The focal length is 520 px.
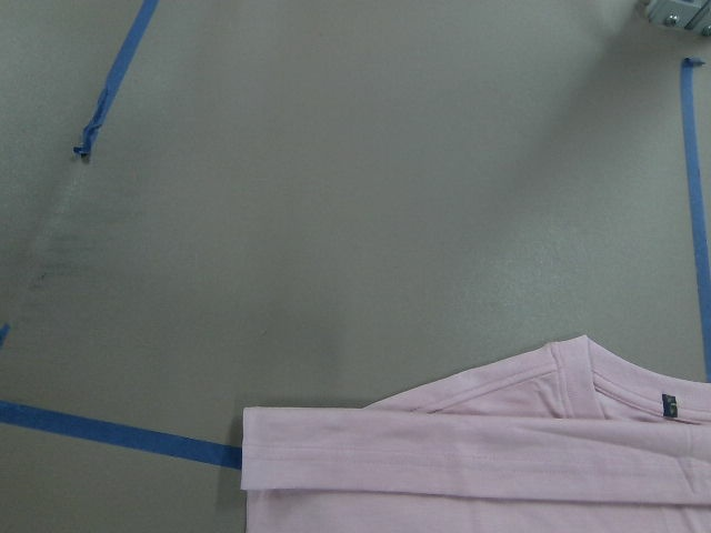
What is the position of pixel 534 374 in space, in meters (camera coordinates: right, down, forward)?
(0.102, 0.060, 0.294)

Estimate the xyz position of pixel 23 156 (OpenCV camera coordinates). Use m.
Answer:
(-0.198, -0.068, 0.307)

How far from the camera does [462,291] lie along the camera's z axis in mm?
308

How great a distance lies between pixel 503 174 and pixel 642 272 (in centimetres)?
10.7

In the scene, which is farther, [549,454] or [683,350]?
[683,350]

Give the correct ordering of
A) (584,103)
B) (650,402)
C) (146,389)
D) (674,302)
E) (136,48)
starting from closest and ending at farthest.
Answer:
(146,389) → (650,402) → (674,302) → (136,48) → (584,103)

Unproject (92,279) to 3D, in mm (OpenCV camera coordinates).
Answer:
(-145, 5, 285)

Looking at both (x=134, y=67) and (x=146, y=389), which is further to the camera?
(x=134, y=67)

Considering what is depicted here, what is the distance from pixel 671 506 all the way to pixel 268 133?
12.48 inches

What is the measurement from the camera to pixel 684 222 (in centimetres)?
34.6

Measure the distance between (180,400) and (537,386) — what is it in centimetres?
19.4

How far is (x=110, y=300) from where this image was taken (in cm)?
28.2

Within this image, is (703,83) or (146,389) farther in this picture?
(703,83)

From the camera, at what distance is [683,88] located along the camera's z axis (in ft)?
1.287

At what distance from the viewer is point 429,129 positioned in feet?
1.148

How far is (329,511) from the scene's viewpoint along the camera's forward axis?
255 mm

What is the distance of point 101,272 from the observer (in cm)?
28.7

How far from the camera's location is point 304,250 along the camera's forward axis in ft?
1.005

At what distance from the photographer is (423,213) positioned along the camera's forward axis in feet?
1.066

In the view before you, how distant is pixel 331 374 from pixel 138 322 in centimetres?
10.8

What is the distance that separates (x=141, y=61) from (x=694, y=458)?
415 mm

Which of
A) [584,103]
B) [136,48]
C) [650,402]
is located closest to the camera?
[650,402]

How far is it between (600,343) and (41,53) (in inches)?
15.62
